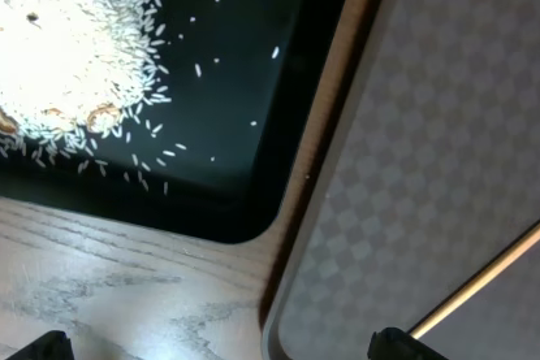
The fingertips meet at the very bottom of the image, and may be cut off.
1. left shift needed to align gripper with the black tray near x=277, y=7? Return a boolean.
false
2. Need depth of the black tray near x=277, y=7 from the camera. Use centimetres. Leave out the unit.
23
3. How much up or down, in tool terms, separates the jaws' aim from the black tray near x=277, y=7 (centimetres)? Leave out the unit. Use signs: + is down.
-7
